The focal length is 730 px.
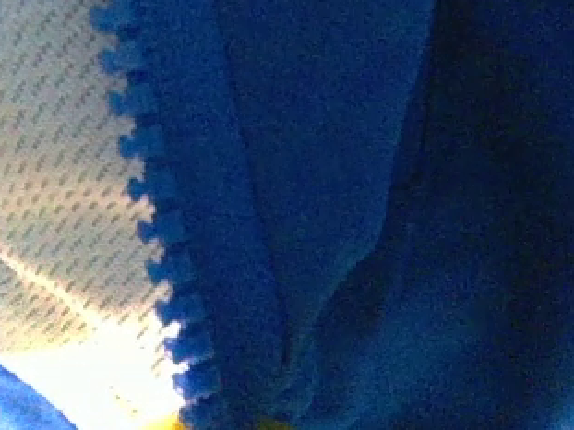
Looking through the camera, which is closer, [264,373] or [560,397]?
[264,373]

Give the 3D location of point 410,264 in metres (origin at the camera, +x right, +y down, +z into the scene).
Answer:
(0.020, 0.008, 0.125)

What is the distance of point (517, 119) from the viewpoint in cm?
11.6

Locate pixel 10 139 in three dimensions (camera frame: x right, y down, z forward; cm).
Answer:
(-3.8, -1.0, 9.6)

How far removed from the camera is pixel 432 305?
127 mm

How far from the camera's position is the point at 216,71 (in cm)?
8.1

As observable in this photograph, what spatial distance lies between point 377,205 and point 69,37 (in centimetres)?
4.7

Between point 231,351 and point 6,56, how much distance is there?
0.05 metres

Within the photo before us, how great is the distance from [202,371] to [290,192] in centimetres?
2.6

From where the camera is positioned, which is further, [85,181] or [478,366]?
[478,366]

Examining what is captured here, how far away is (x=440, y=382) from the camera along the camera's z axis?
131 millimetres

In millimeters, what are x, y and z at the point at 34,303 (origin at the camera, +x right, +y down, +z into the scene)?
(-38, 13, 107)

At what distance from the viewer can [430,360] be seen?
0.427ft

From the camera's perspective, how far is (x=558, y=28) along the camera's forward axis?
4.36 inches

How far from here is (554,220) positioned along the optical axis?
0.12 meters

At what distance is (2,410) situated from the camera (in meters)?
0.14

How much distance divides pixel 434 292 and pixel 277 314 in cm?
4.9

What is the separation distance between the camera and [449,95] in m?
0.12

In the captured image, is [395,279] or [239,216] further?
[395,279]

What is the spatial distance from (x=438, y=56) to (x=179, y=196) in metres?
0.06

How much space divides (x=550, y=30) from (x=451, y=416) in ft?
0.22
